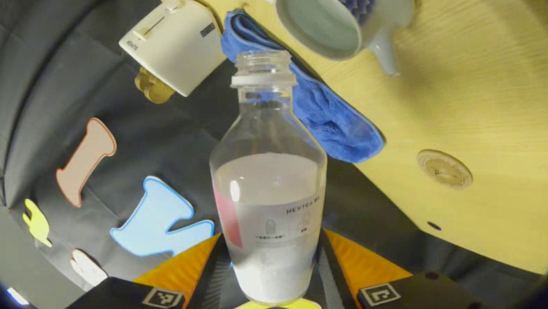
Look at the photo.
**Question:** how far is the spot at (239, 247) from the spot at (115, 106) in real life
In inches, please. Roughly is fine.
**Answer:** 24

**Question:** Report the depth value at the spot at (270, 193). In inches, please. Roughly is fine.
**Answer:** 4

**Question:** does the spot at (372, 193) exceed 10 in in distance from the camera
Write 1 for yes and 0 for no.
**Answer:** 1

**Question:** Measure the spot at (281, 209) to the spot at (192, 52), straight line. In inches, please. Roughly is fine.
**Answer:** 16

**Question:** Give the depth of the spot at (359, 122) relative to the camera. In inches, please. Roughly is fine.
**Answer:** 13

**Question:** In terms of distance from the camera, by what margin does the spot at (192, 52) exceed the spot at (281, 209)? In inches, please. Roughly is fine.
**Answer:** 11

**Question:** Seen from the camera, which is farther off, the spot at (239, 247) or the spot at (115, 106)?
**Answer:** spot at (115, 106)

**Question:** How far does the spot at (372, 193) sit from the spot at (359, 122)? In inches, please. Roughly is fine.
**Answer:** 15

